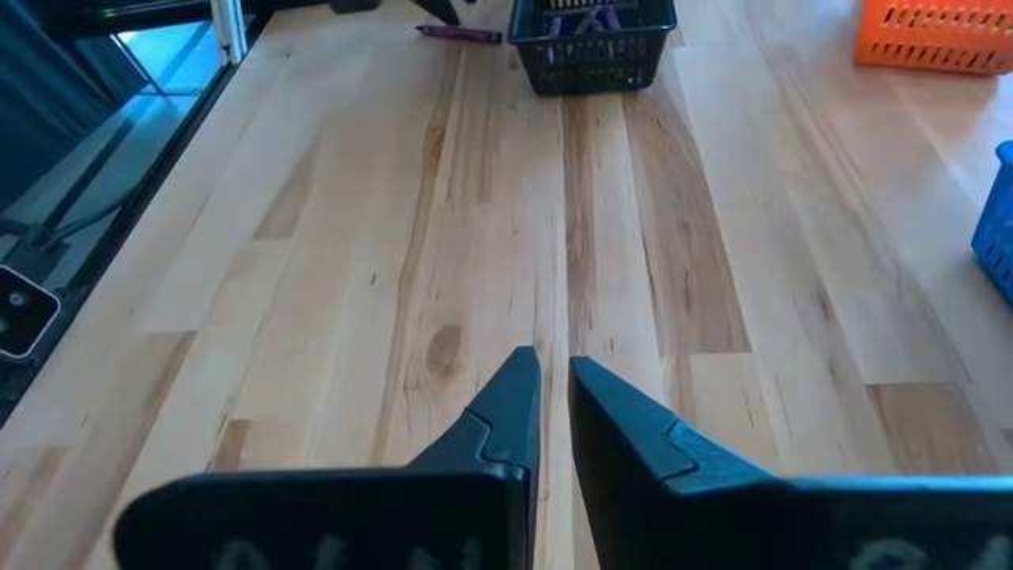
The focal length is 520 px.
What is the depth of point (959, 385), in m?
0.223
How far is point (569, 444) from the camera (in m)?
0.233
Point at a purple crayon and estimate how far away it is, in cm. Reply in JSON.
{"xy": [451, 32], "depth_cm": 47.5}
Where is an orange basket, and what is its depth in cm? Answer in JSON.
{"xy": [923, 34], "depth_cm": 32.8}
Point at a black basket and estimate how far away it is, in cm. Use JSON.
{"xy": [578, 64], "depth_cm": 36.2}
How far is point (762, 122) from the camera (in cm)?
34.4
